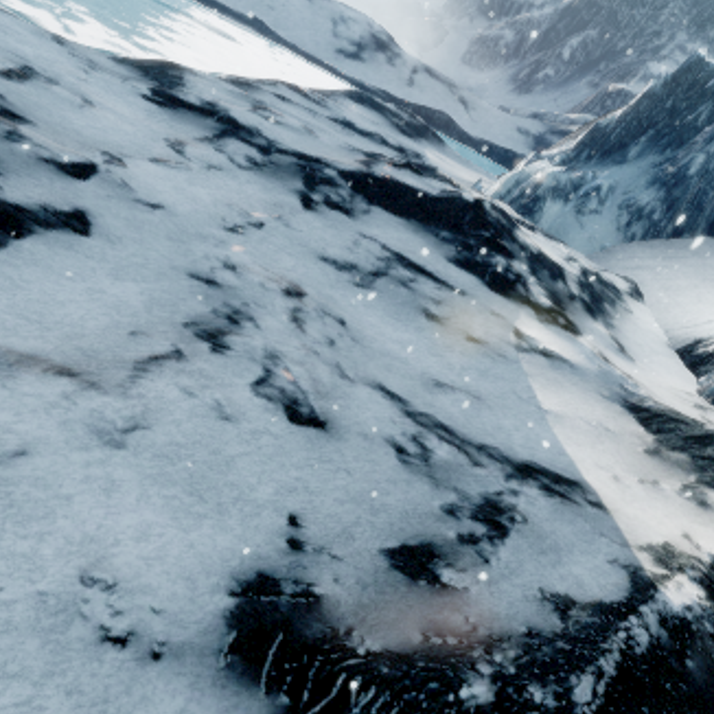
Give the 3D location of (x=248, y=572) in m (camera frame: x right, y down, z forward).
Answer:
(-0.76, 1.56, 5.03)

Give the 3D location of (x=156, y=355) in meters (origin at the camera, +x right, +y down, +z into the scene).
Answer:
(-1.87, 0.04, 7.20)

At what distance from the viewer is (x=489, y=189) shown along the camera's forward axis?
82.6 ft

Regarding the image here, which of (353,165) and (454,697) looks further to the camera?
(353,165)

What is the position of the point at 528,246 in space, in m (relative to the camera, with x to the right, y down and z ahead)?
(4.05, -2.51, 16.28)

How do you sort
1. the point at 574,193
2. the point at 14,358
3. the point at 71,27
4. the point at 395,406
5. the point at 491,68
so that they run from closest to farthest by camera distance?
1. the point at 14,358
2. the point at 395,406
3. the point at 71,27
4. the point at 574,193
5. the point at 491,68

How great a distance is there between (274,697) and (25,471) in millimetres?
2354

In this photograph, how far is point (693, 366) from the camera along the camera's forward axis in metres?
16.6

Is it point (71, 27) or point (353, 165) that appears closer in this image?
point (353, 165)

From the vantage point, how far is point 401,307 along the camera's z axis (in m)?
11.6

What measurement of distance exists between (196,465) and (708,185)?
921 inches

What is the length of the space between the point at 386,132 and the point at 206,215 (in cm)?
1775

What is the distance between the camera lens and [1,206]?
8.50 meters

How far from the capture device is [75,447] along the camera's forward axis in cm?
557

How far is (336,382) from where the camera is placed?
25.9 ft

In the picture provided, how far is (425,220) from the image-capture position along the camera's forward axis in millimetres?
14940

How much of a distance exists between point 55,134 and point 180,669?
28.6 feet

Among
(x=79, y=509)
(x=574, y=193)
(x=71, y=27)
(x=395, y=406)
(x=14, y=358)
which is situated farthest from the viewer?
(x=574, y=193)

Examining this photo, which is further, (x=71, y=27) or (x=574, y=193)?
(x=574, y=193)

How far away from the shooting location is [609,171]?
24911mm

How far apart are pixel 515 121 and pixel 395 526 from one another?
153 ft

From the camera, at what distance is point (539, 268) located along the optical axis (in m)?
15.9

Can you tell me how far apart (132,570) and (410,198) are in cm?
1176
